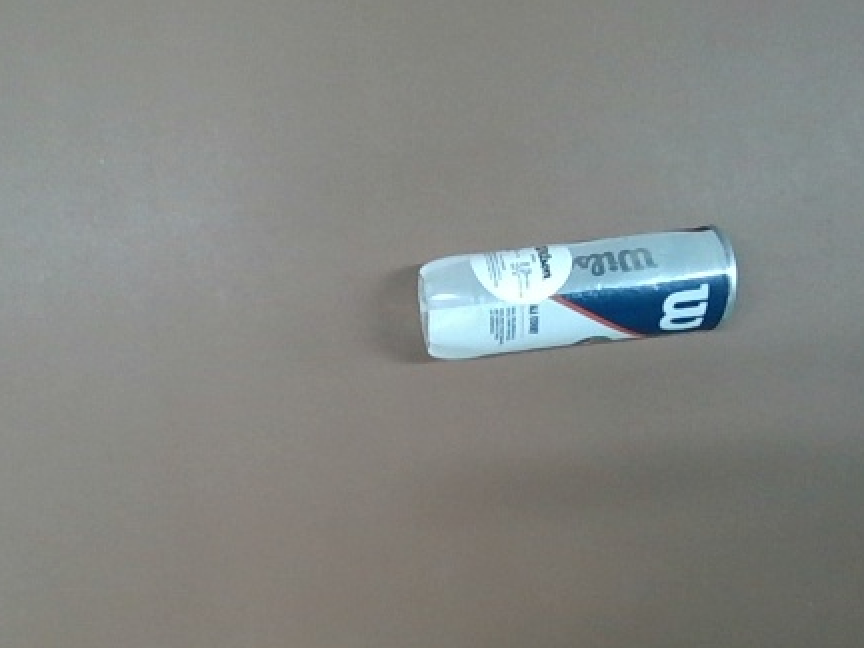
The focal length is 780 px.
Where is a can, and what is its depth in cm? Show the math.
Location: (665, 283)
Endpoints: (420, 312), (734, 275)
Size in the image = √((734 - 420)² + (312 - 275)²) = 316 px
Actual size ≈ 21.6 cm
Distance from the camera = focal length × actual size / size in the image = 780 × 21.6 / 316 = 53.3 cm
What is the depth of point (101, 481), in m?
0.647
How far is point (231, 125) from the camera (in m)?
0.593
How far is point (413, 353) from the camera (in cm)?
61.8
